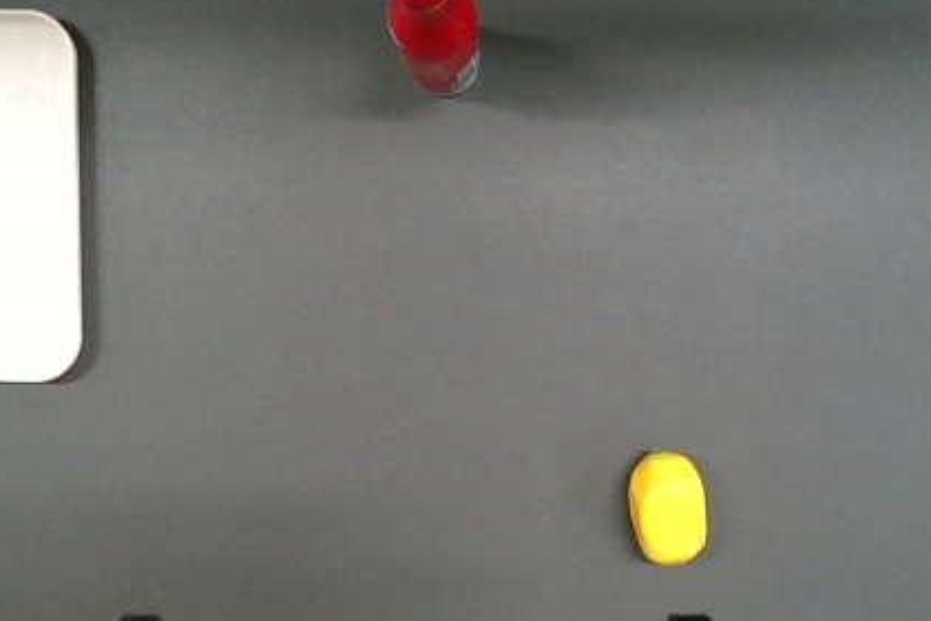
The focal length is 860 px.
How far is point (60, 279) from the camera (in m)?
0.62
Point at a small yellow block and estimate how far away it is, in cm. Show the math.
Pixel: (666, 491)
Endpoints: (662, 451), (672, 563)
Size in the image = √((672 - 662)² + (563 - 451)²) = 112 px
Actual size ≈ 7.7 cm
Depth = focal length · actual size / size in the image = 860 · 7.7 / 112 = 59.1 cm
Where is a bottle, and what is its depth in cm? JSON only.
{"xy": [432, 16], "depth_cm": 44.4}
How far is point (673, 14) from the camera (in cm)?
58.9
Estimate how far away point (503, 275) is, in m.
0.61
